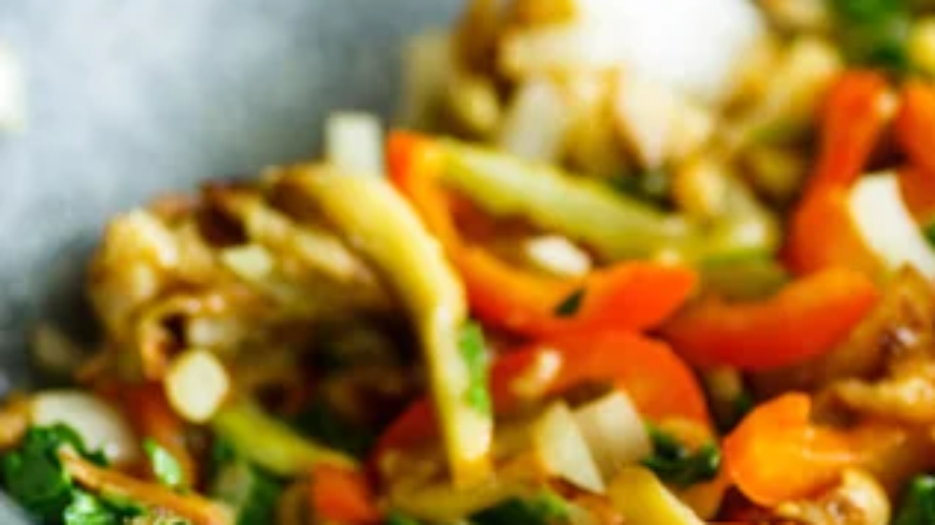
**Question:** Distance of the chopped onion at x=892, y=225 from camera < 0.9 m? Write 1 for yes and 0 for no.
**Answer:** 1

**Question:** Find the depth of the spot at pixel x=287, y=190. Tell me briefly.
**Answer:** 0.529 m or so.

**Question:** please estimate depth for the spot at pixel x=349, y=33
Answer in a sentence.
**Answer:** That's 0.594 m.

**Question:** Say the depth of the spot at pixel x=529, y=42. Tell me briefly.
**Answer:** Somewhere near 0.567 m.

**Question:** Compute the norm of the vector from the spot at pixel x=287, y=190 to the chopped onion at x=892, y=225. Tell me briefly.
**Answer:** Estimated: 0.100 m.

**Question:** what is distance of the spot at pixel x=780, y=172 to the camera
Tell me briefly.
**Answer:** Roughly 0.556 m.

